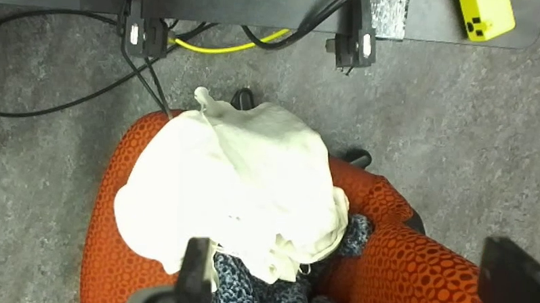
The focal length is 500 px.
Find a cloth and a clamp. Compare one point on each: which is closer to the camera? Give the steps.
Cloth: pixel (227, 184), depth ~ 75.1 cm
Clamp: pixel (146, 31), depth ~ 51.8 cm
Depths: 51.8 < 75.1
Answer: clamp
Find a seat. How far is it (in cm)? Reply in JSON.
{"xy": [402, 288], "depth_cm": 57.1}
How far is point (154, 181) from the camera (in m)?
0.803
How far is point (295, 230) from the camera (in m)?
0.760
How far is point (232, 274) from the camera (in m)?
0.809
